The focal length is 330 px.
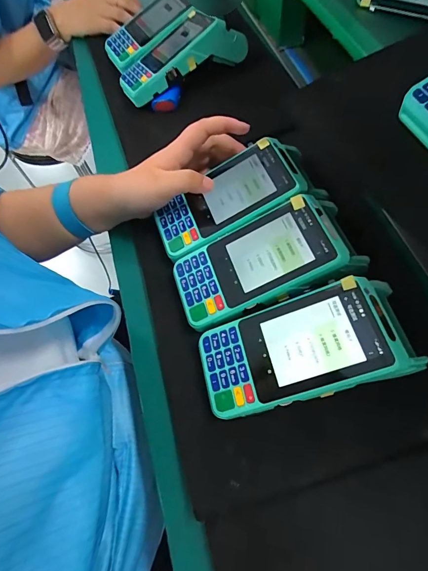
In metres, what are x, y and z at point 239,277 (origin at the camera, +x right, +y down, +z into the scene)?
(0.022, -0.008, 0.295)

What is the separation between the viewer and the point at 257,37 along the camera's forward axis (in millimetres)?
516

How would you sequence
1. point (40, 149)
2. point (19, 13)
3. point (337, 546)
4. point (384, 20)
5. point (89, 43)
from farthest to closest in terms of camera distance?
point (40, 149)
point (19, 13)
point (89, 43)
point (384, 20)
point (337, 546)

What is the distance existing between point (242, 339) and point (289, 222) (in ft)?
0.36

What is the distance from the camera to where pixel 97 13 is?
0.52 metres

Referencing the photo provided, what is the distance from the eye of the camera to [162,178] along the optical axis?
30.7 cm

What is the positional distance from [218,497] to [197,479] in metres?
0.02

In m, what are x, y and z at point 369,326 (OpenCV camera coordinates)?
(0.113, 0.030, 0.243)

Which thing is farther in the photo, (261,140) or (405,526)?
(261,140)

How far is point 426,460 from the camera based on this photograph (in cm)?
25.7

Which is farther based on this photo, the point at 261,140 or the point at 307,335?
the point at 261,140

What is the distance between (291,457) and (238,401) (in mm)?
60

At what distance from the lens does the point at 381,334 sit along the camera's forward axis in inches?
9.43

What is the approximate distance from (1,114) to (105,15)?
1.119 ft

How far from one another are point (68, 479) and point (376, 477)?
0.718ft

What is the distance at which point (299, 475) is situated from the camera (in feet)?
0.84

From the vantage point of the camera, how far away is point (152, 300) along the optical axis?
344mm

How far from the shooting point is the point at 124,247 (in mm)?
371

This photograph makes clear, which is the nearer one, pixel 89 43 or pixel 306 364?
pixel 306 364

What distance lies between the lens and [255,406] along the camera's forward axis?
0.25 metres

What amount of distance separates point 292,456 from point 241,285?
0.460ft

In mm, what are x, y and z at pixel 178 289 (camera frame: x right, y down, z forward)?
(-33, 4, 317)

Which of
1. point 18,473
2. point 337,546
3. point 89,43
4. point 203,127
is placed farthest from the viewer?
point 89,43
